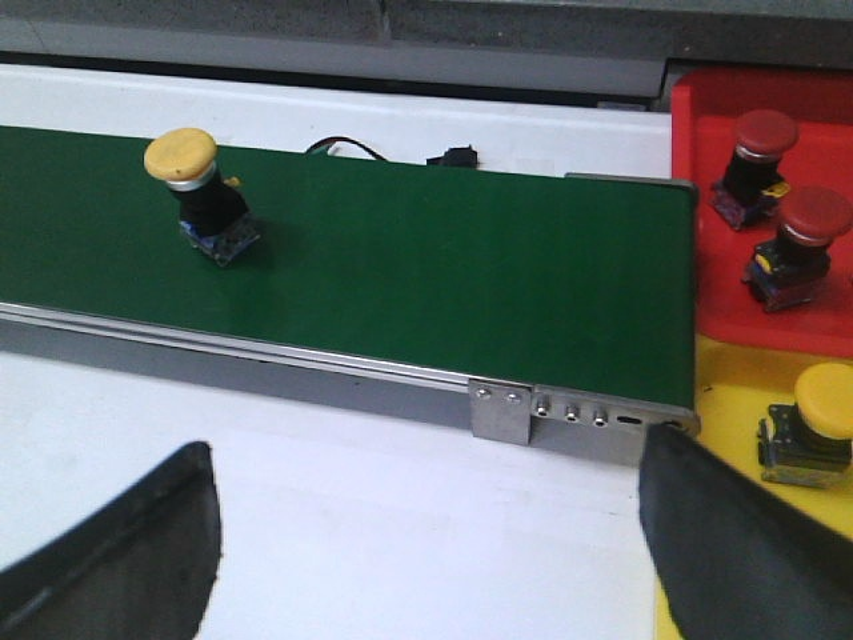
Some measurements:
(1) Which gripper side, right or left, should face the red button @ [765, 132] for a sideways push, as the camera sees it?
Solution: Right.
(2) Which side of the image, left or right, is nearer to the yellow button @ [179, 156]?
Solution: Left.
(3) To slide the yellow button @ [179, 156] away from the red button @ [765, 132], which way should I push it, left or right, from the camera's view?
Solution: Left.
